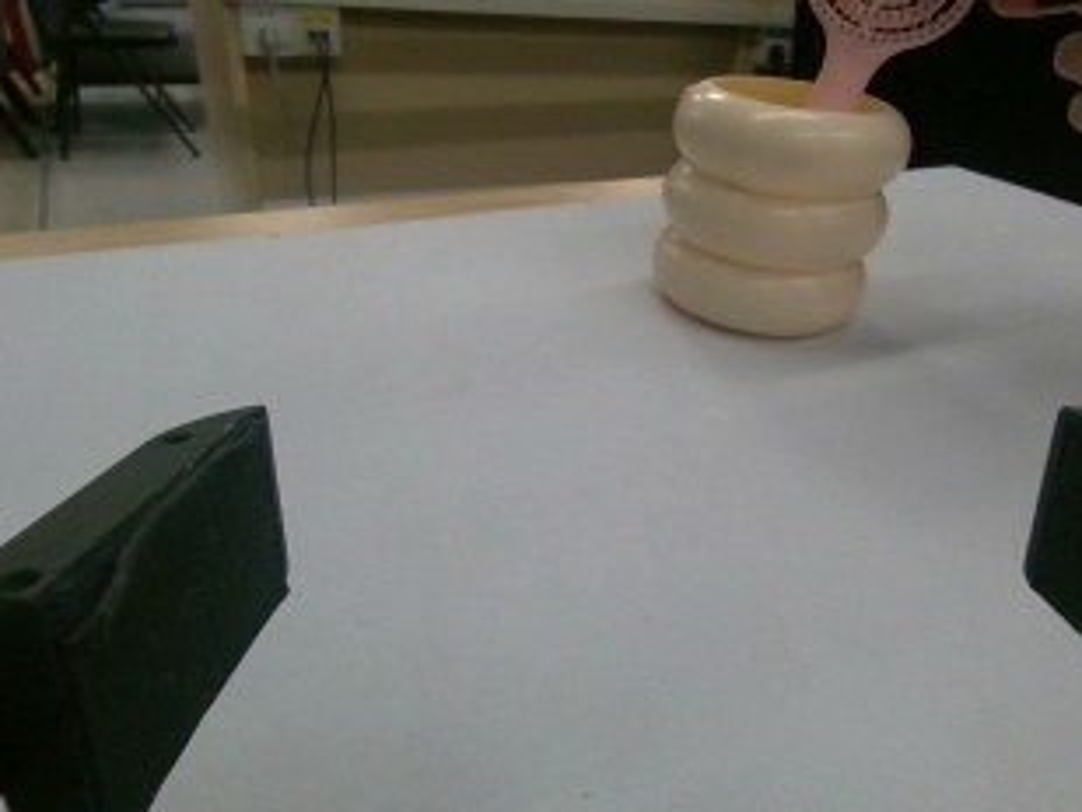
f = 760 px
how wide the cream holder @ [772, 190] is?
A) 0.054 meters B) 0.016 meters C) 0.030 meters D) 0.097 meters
D
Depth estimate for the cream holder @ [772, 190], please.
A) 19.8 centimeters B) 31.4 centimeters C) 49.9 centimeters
B
